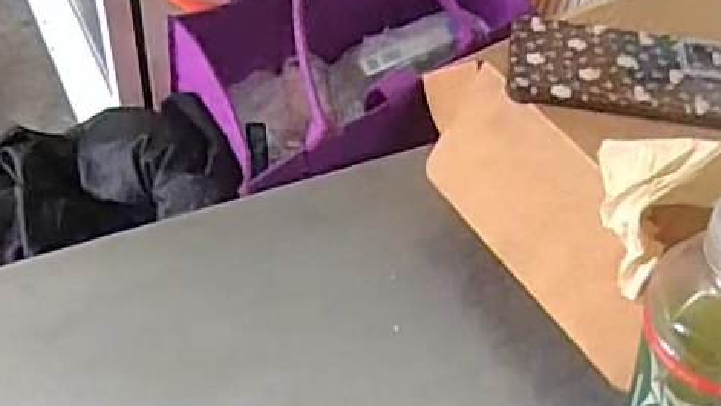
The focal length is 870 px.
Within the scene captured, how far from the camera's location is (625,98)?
0.559 metres

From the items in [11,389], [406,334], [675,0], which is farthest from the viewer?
[675,0]

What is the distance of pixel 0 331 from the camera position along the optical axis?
0.512 m

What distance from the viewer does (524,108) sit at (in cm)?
55.8

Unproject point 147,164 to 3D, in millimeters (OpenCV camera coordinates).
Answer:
(-172, -31, 703)

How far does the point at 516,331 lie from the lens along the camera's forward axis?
1.794ft

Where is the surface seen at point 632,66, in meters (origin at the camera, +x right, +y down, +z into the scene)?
(0.180, -0.090, 0.576)

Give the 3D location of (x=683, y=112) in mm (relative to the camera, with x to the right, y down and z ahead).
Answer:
(206, -58, 555)

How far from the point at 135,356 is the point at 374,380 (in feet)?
0.464

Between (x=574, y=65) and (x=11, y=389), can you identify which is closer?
(x=11, y=389)

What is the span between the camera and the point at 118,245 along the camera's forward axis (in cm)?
56.8

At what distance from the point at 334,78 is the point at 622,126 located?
0.369 meters

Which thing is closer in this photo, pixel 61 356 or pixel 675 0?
pixel 61 356

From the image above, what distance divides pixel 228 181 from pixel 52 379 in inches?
9.10

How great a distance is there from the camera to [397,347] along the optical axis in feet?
1.755

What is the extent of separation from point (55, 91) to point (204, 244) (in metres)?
1.340

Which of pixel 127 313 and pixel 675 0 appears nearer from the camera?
pixel 127 313

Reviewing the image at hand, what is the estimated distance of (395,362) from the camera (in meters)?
0.530

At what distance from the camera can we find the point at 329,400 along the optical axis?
50.9cm

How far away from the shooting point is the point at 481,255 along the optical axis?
1.877 feet

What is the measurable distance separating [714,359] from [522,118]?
0.786 feet

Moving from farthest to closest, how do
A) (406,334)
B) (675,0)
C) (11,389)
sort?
(675,0) > (406,334) > (11,389)

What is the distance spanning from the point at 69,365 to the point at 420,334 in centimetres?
20.9
